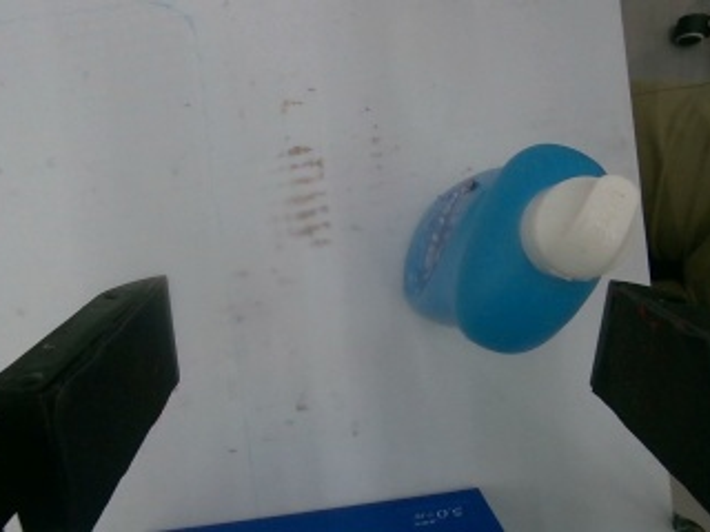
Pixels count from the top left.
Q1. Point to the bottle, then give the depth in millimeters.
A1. (502, 260), 178 mm

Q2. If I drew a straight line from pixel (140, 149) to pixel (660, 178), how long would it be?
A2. 508 mm.

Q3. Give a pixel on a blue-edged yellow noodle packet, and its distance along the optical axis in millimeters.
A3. I can't spot any blue-edged yellow noodle packet.

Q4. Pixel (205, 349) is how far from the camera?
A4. 336 mm.

